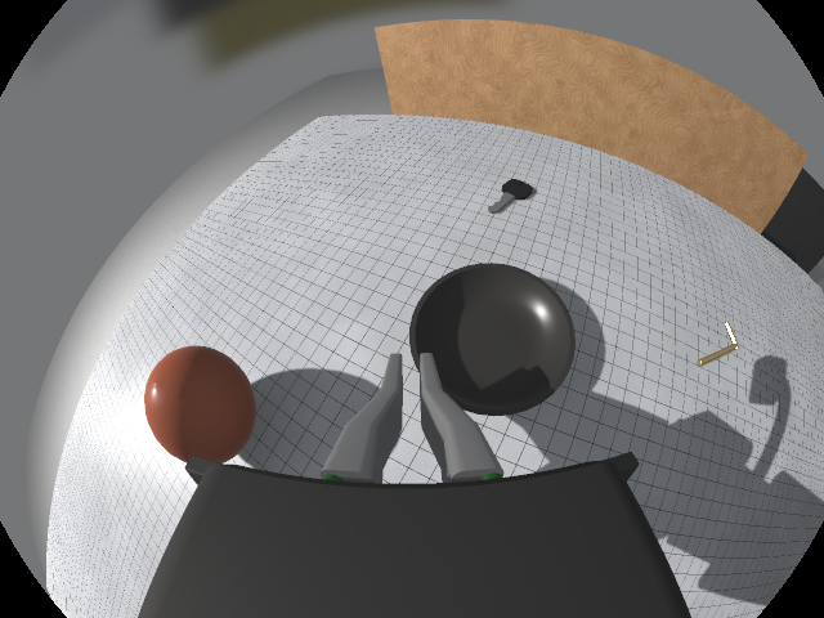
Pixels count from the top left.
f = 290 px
Getting the TCP in line with the key at pixel (511, 193) takes 8.3cm to the right and 7.4cm up.
The key at pixel (511, 193) is at a depth of 21.3cm.
In the left-right direction, the hex key at pixel (722, 350) is displaced from the claw by 21.7cm to the right.
The gripper, to aim squarely at the spot at (625, 365), must move in the image down.
The sideways and vertical offset from the gripper's axis to the ball at pixel (200, 404) is 9.4cm to the left and 0.7cm down.
The along-axis distance from the fingertips to the spot at (625, 365) works out to 1.2cm.
In the gripper's frame, the hex key at pixel (722, 350) sits relative to its pointing line, up or down, at 0.1cm down.
